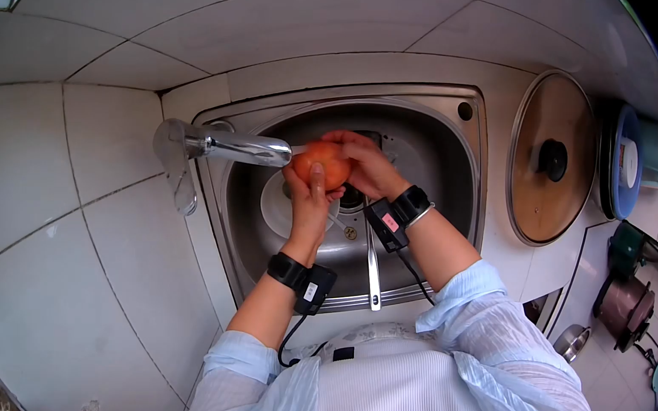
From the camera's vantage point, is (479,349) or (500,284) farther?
(500,284)

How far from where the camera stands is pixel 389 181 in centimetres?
34.6

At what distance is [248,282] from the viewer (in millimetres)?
442

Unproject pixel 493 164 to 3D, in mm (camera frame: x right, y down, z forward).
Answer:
(302, -80, 405)

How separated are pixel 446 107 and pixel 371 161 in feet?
0.584

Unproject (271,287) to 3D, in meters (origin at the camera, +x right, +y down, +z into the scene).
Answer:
(-0.076, 0.109, 0.333)

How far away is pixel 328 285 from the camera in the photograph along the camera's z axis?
0.325 meters

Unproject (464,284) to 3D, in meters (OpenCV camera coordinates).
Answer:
(0.171, 0.092, 0.283)

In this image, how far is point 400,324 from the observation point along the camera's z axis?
41.4cm

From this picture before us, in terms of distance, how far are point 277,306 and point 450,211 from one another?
0.415 meters

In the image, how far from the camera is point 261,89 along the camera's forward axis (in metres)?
0.354

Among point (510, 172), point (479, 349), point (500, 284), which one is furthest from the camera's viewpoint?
point (510, 172)

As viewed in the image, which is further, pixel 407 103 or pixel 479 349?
pixel 407 103

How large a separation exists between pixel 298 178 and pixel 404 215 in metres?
0.160

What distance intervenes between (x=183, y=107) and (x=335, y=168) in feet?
0.850

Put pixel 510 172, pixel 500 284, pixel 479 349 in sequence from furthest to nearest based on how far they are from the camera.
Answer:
pixel 510 172
pixel 500 284
pixel 479 349

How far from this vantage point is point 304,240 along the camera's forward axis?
350 millimetres

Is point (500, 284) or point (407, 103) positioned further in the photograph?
point (407, 103)

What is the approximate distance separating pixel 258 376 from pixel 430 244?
273 mm

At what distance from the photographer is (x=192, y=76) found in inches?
13.03

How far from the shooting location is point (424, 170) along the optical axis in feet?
1.728

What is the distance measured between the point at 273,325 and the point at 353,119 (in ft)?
1.393

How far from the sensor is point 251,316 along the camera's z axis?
318mm
